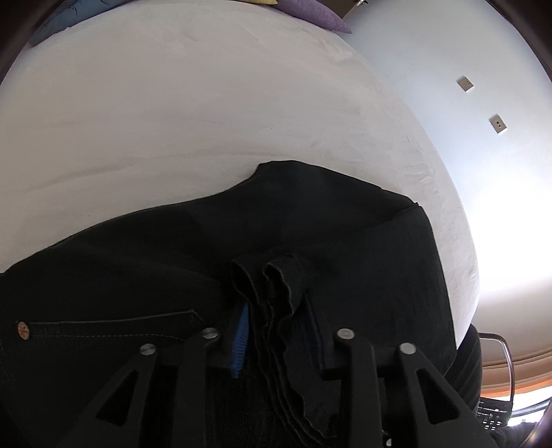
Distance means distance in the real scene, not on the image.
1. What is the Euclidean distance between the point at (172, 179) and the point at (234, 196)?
1.8 inches
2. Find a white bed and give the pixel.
(172, 103)
